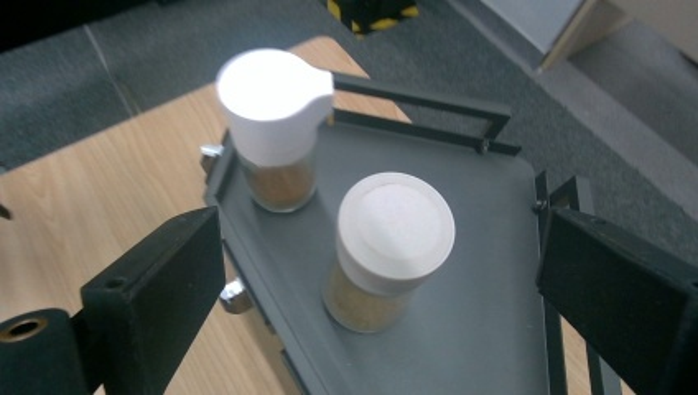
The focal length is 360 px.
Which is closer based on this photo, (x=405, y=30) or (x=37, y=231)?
(x=37, y=231)

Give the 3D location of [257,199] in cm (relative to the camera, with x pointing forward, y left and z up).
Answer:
(34.6, 8.7, -0.2)

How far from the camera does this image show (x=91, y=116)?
1.312m

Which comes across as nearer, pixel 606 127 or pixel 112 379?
pixel 112 379

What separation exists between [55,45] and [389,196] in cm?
185.1

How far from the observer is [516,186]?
15.50 inches

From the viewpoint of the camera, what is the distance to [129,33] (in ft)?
4.948

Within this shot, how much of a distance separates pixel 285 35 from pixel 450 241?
5.206ft

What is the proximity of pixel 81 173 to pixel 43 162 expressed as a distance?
0.061 meters

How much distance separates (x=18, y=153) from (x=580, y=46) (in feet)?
7.715

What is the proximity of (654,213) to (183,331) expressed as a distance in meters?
1.747

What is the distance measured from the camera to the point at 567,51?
164.5 cm

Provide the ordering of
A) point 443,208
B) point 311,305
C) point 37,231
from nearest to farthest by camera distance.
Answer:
point 443,208
point 311,305
point 37,231

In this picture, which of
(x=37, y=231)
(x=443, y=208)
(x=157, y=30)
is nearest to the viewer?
(x=443, y=208)

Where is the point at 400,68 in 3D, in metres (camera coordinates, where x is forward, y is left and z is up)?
(1.604, -0.237, 0.583)

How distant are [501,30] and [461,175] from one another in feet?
5.357

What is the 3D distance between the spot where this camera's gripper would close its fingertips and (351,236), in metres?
0.084

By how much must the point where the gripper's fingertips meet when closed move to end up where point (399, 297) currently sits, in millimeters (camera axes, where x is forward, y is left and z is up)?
(110, -23, -55)

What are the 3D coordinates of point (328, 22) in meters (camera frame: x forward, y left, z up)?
(1.628, 0.089, 0.803)

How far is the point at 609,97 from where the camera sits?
1606mm

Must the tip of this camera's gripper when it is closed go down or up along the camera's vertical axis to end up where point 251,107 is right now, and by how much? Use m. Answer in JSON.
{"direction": "up", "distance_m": 0.067}

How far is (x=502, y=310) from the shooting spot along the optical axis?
0.330 metres

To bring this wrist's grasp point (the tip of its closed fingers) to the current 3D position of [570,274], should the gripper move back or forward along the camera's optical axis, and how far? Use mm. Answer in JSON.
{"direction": "back", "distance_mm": 26}

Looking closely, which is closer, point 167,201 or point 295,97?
point 295,97

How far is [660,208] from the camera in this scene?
1359 millimetres

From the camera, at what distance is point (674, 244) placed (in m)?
1.291

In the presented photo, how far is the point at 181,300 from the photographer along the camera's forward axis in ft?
0.250
